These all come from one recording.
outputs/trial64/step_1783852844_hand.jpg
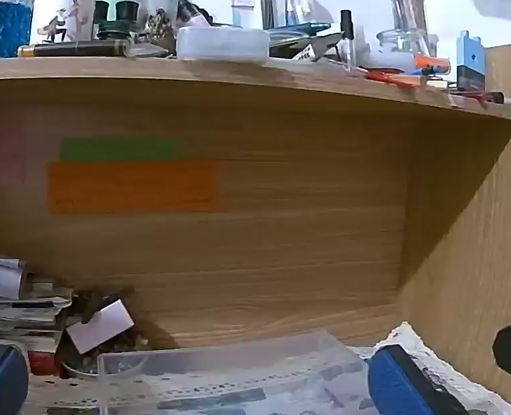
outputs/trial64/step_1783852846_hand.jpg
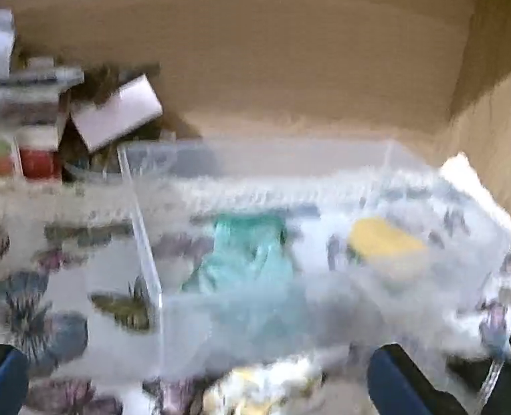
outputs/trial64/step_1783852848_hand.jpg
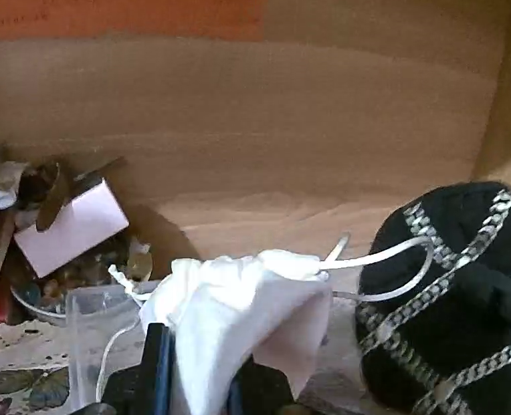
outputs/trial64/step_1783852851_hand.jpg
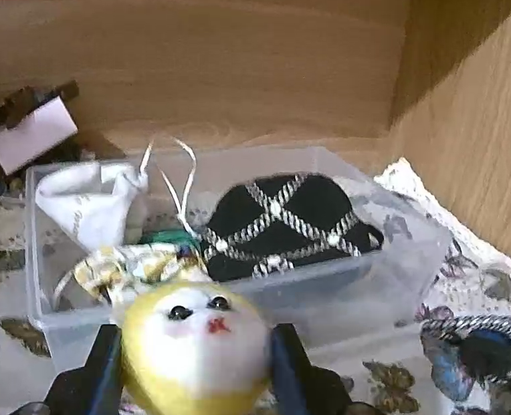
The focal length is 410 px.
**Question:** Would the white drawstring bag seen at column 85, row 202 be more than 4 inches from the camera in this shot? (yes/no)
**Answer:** Yes

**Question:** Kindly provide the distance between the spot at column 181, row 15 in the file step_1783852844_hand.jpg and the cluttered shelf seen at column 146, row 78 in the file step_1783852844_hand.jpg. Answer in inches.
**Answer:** 5.9 inches

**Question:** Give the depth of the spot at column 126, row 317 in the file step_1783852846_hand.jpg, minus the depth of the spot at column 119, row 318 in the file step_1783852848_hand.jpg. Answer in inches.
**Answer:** 1.3 inches

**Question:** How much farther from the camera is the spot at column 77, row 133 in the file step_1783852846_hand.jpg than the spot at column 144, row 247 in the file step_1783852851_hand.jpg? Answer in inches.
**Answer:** 3.4 inches

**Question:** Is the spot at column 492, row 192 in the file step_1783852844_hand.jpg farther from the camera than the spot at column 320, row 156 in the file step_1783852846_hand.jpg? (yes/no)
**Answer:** Yes

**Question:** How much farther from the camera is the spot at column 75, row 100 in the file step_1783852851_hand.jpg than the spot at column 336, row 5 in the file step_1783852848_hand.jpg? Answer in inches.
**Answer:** 2.2 inches

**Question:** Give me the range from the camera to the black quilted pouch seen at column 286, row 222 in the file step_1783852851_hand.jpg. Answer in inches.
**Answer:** 10.7 inches

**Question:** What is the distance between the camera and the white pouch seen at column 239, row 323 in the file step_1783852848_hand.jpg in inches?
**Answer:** 3.7 inches

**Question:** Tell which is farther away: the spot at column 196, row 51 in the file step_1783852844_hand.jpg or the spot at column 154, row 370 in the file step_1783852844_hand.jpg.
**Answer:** The spot at column 154, row 370 in the file step_1783852844_hand.jpg

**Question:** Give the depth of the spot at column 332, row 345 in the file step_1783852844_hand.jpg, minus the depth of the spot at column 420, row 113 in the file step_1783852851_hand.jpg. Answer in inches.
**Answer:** -3.6 inches

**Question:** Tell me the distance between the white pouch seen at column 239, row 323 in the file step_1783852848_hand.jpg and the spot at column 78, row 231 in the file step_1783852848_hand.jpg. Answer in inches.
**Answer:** 7.3 inches

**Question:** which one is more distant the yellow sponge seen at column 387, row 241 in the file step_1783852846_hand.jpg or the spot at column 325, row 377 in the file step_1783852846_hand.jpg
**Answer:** The yellow sponge seen at column 387, row 241 in the file step_1783852846_hand.jpg

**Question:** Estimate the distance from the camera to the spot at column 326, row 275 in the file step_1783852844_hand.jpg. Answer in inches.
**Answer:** 24.4 inches

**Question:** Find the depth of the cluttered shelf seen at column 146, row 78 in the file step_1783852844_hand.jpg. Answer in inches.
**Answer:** 10.8 inches

